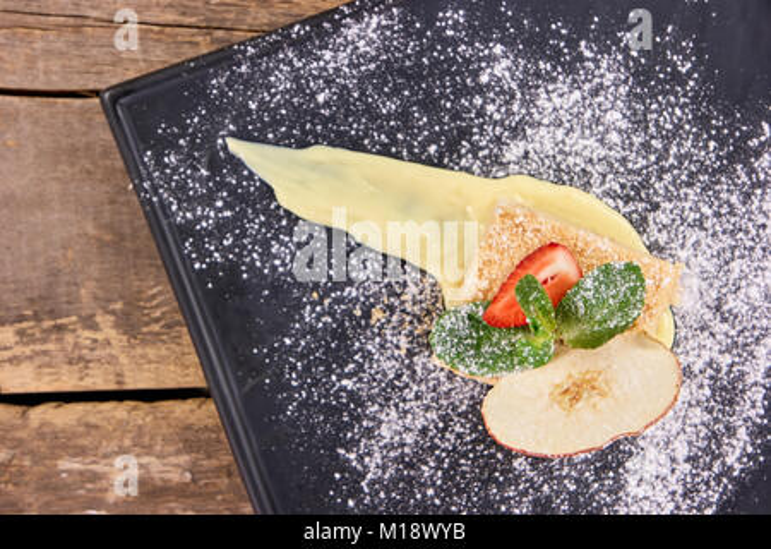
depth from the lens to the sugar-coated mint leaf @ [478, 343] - 36.8 cm
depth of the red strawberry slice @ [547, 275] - 37.4 cm
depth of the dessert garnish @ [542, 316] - 35.8 cm
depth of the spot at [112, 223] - 38.8 cm
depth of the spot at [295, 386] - 37.8 cm
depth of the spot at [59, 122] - 38.5 cm
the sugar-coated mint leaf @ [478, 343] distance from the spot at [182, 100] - 12.5 cm
